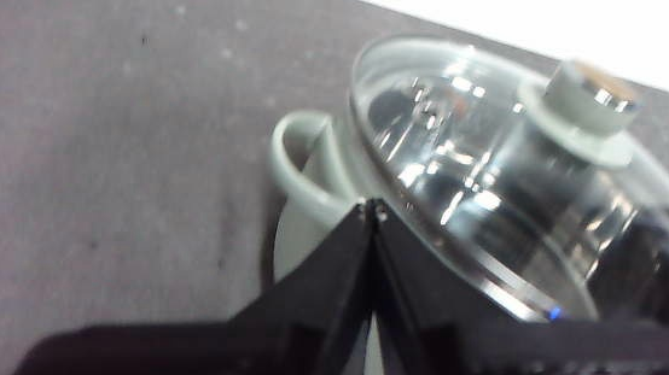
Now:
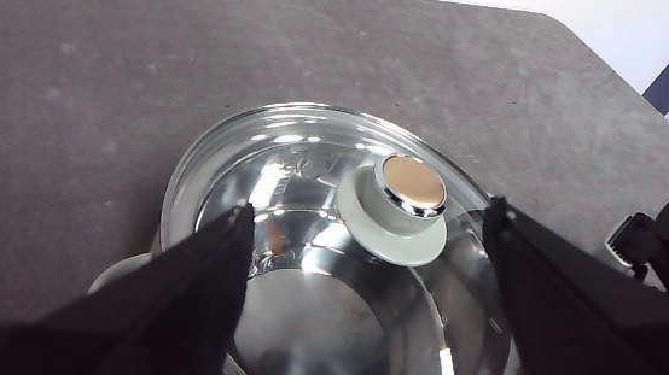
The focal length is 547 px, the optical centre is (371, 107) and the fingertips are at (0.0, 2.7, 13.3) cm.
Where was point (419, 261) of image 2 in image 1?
[609, 161]
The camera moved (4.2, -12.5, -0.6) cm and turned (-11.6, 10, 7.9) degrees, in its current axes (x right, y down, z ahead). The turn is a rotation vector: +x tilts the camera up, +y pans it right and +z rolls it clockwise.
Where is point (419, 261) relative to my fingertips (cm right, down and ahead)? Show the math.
Same point in image 1: (609, 161)
Lens distortion: small
With the camera's turn undone = (609, 161) rotated by (11.6, -10, -7.9) degrees = (501, 25)
Disparity in y = 25 - 261 = -236 px
Pixels from centre = 25 - 107 = -82 px
Depth = (focal length · move down - pixels from centre · move ahead) / disparity = (547 · (-12.5) - (-82) · (-0.6)) / (-236) = (-6837.5 - 49.2) / (-236) = -6886.7 / (-236) = 29.2 cm
Right of the camera = (x - centre x) · depth / focal length = (419 - 371) · 29.2 / 547 = 2.6 cm
Down from the camera = (y - centre y) · depth / focal length = (261 - 107) · 29.2 / 547 = 8.2 cm
Offset = (right, down, depth) - fingertips = (2.6, 8.2, 29.2) - (0.0, 2.7, 13.3) = (2.6, 5.5, 15.9) cm
Is that point where the fingertips would close? no
